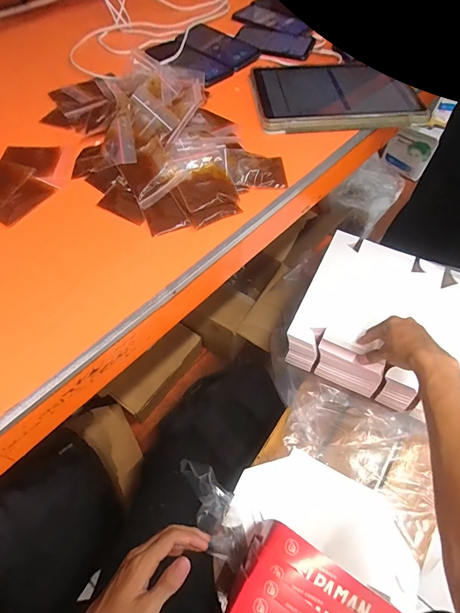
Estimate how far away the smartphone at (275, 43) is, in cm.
69.6
